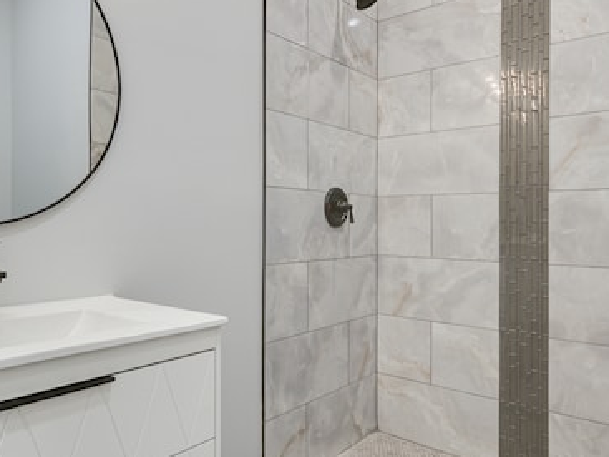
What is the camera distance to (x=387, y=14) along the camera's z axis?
2.62 m

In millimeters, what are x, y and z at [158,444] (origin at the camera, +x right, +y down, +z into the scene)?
(-319, 466, 1139)

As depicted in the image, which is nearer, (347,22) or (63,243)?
(63,243)

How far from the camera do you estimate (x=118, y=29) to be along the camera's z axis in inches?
59.5

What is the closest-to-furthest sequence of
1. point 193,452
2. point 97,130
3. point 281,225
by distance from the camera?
point 193,452 → point 97,130 → point 281,225

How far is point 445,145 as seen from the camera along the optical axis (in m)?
2.46

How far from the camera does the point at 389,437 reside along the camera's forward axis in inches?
104

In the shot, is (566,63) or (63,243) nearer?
(63,243)

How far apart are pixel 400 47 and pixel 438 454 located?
189cm

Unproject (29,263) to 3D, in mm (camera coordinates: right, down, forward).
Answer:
(-713, 90, 1316)

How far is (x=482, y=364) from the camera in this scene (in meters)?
2.39

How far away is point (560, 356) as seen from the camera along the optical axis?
221 centimetres

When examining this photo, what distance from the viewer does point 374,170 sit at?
104 inches

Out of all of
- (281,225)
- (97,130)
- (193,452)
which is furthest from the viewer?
(281,225)

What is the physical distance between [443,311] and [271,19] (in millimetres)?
1476

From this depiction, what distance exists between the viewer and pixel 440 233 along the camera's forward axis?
2484 millimetres

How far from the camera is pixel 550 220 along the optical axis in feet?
7.27

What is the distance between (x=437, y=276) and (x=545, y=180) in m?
0.61

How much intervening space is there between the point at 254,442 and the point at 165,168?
109cm

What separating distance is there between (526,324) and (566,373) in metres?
0.22

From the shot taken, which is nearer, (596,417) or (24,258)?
(24,258)

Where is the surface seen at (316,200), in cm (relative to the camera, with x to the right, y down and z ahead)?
(4, -12, 226)

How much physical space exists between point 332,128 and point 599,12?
3.56 feet
